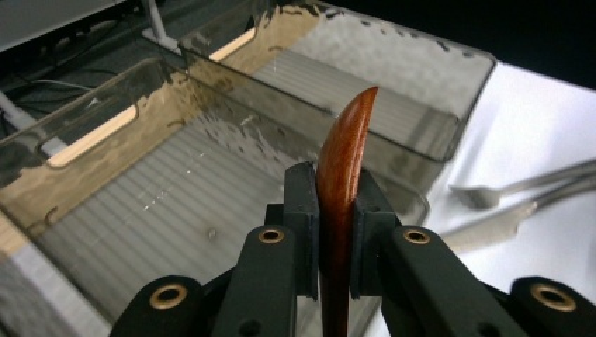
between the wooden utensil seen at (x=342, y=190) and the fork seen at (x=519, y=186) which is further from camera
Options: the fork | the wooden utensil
the fork
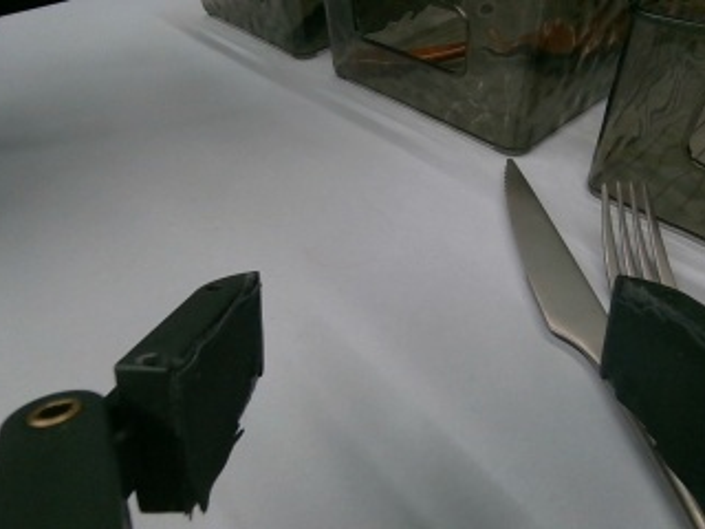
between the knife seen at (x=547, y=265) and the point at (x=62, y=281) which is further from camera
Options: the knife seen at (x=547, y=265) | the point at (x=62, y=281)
the point at (x=62, y=281)
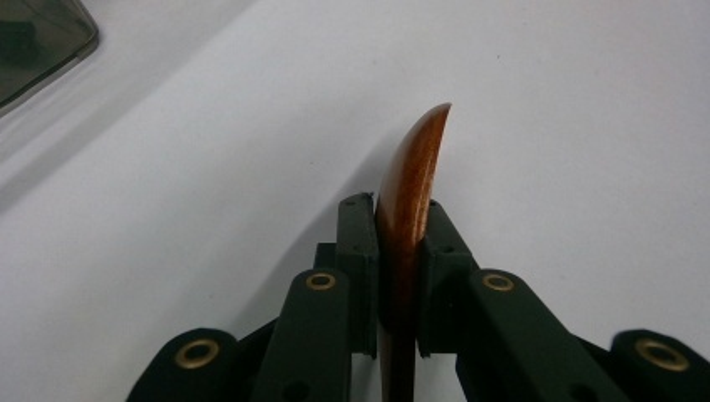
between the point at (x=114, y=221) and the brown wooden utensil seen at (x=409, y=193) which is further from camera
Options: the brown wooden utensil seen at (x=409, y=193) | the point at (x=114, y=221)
the point at (x=114, y=221)
